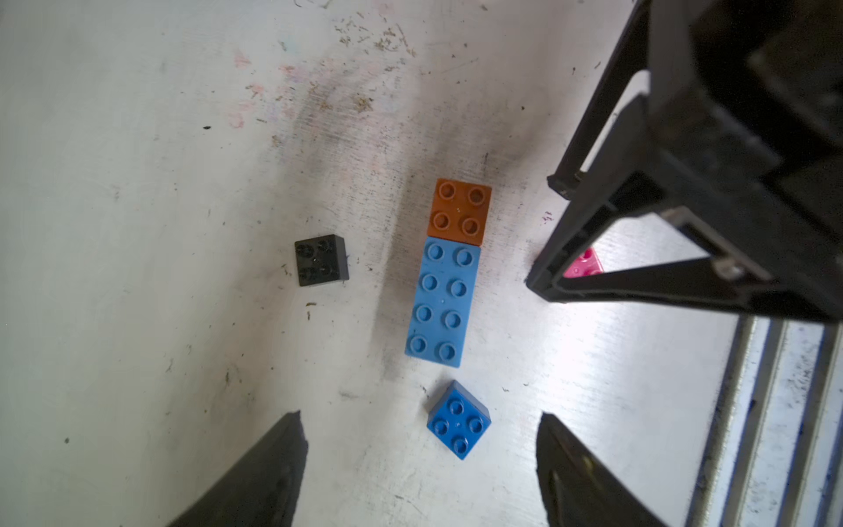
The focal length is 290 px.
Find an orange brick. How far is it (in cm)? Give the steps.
Location: (461, 200)
Opposite edges: (432, 206), (486, 216)
Size in pixels = √((486 - 432)² + (216 - 206)²) = 55 px
Actual size ≈ 3.1 cm
Depth = focal length × actual size / size in pixels = 290 × 3.1 / 55 = 16.3 cm
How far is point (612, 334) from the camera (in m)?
0.20
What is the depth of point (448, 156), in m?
0.22
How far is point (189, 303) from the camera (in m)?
0.24
